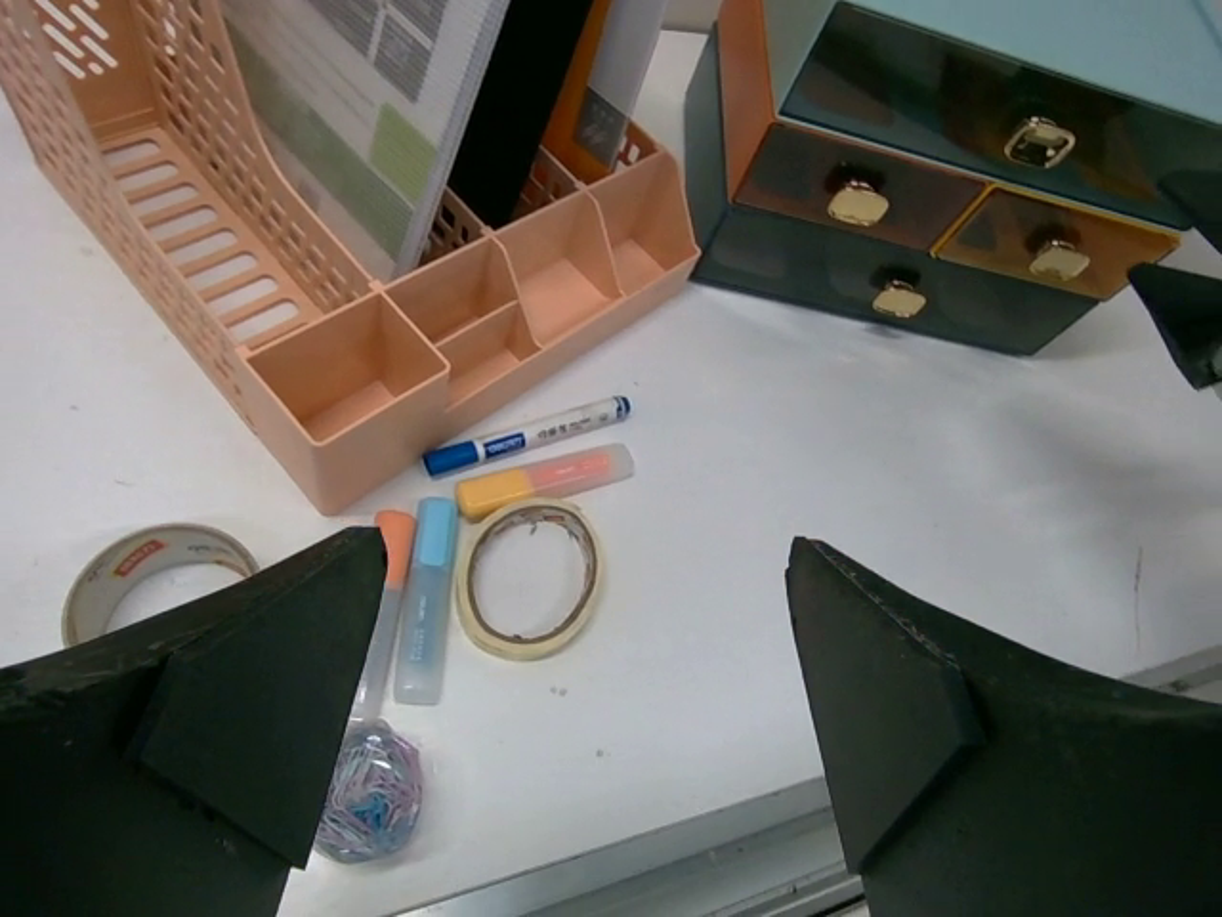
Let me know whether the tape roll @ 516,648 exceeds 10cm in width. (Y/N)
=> N
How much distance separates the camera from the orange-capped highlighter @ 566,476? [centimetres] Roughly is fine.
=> 47
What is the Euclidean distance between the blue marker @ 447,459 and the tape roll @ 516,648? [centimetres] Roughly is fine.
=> 12
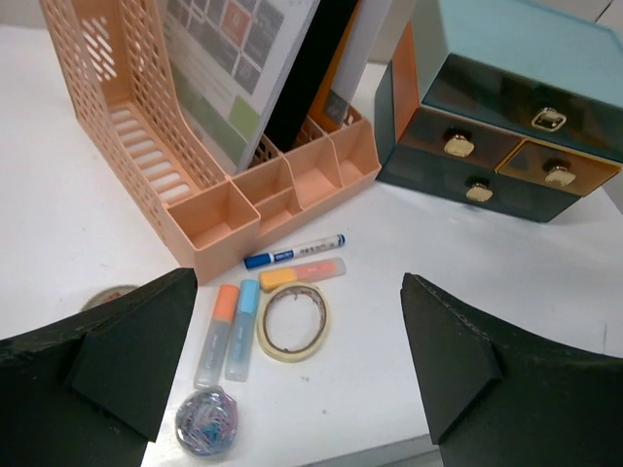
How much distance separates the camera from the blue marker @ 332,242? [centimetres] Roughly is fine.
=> 53
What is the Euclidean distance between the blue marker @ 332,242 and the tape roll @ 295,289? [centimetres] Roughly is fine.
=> 9
